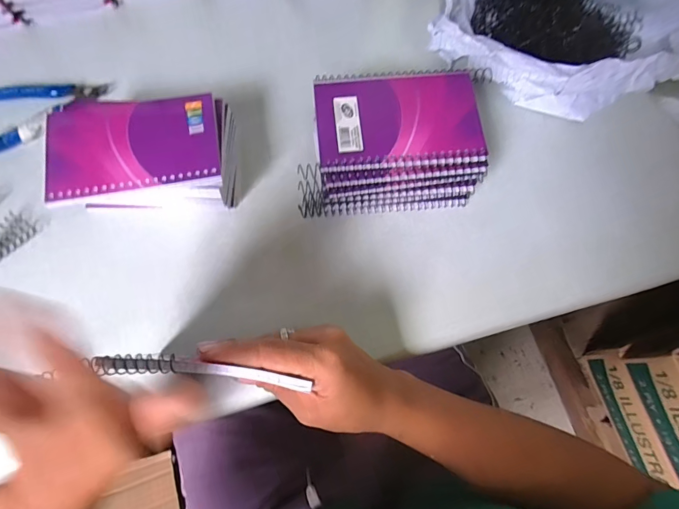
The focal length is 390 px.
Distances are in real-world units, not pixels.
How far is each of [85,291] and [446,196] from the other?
0.32 meters

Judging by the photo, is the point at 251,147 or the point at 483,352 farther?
the point at 483,352

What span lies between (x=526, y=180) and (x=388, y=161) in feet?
0.51

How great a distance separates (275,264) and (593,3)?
1.319 ft

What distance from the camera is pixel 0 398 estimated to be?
0.444 feet

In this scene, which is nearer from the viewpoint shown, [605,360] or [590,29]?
[590,29]

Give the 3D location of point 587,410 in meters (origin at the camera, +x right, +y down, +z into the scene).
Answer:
(0.605, 0.379, 0.940)

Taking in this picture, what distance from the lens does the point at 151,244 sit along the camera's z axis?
339 mm

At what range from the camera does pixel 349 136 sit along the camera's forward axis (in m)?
0.30

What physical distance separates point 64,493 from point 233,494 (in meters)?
0.25

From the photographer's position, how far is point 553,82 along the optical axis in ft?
1.11

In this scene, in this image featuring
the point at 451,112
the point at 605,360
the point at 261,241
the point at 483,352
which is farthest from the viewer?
the point at 483,352

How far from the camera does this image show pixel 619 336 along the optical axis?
1007mm

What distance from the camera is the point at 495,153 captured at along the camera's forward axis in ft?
1.20

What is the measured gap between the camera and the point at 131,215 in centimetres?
34.5

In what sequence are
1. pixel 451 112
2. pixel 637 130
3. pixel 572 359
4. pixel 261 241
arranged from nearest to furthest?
1. pixel 451 112
2. pixel 261 241
3. pixel 637 130
4. pixel 572 359

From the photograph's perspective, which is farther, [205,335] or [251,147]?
[251,147]

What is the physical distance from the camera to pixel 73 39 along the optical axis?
1.329ft

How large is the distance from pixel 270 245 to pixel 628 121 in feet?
1.20

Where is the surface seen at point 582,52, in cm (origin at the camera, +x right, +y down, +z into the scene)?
(23.9, -19.9, 38.0)

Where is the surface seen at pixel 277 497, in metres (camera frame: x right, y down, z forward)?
(-0.061, 0.238, 0.378)

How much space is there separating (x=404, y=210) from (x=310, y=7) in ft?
0.85

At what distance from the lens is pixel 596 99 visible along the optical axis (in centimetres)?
36.6
